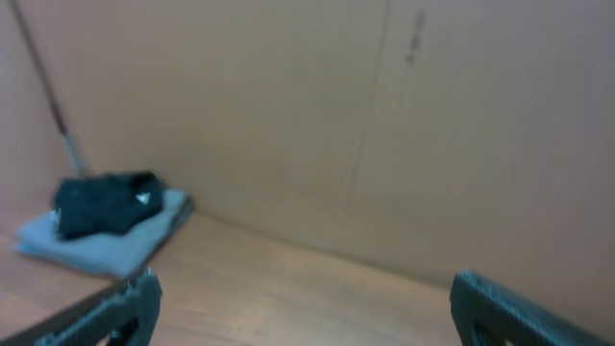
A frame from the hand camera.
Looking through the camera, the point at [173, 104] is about 711 millimeters away.
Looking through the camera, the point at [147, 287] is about 87 millimeters away.
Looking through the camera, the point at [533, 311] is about 65 millimeters away.
